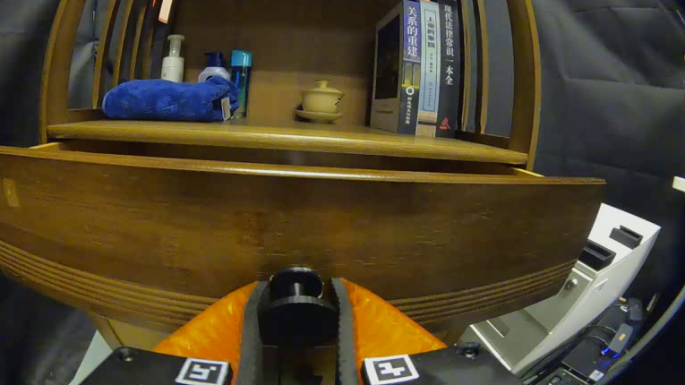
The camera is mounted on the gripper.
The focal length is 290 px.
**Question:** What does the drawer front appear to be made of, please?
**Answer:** It appears to be made of brown varnished wood.

**Question:** Please compare the spot @ (284,138) and the lidded cup @ (321,99) and say which is nearer to the camera.
**Answer:** the spot @ (284,138)

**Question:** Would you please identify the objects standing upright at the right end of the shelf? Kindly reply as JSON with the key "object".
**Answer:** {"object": "books"}

**Question:** Does the drawer @ (275,227) appear closer to the camera than the blue towel @ (167,100) in this picture?
**Answer:** yes

**Question:** I need the actual distance from the blue towel @ (167,100) to the spot @ (293,12), not the on-screen one. [meters]
**Answer:** about 0.433 metres

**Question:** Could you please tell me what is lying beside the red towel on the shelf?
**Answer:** The towel is blue; bottles stand by it.

